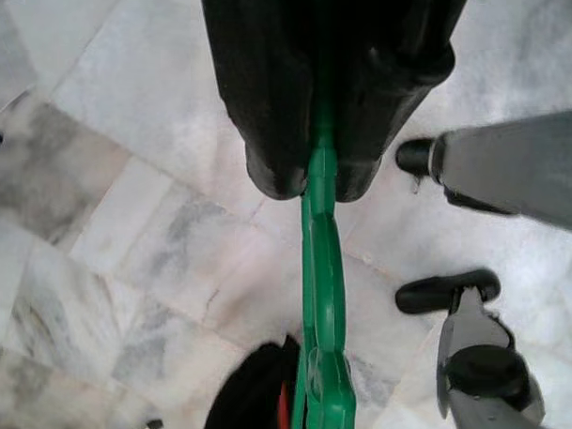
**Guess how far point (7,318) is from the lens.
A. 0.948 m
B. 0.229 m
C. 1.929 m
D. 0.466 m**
A. 0.948 m

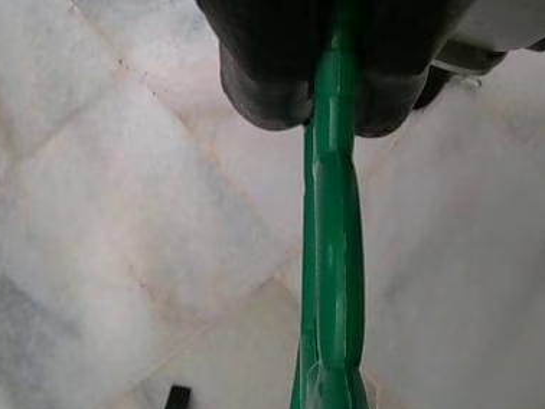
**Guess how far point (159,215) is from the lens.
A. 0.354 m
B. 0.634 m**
B. 0.634 m

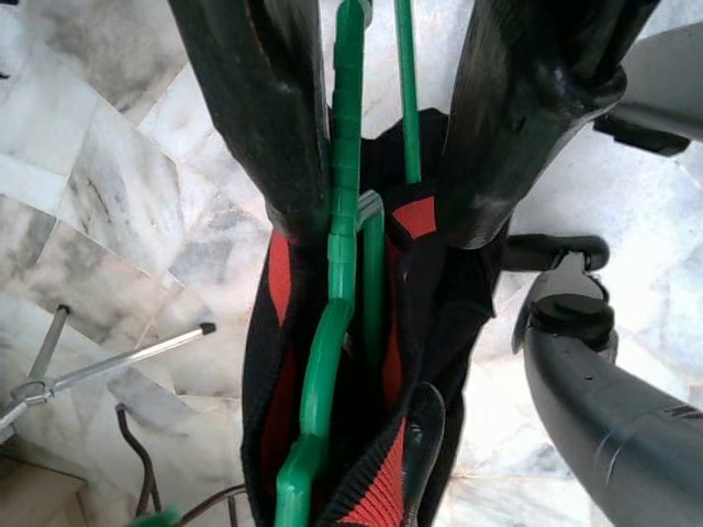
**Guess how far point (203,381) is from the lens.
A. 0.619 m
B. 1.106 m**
B. 1.106 m

